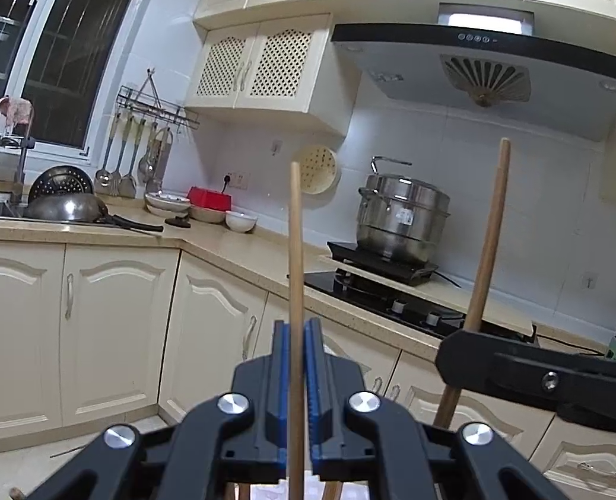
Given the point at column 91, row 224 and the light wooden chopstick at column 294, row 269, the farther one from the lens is the point at column 91, row 224.
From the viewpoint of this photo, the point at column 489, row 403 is 0.69 m away.
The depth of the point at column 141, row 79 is 1.43 m.
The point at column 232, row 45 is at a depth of 1.51 m.
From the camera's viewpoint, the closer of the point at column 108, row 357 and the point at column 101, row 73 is the point at column 108, row 357.
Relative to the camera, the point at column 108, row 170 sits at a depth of 1.46 m.
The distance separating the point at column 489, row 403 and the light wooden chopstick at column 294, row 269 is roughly 0.77 m.
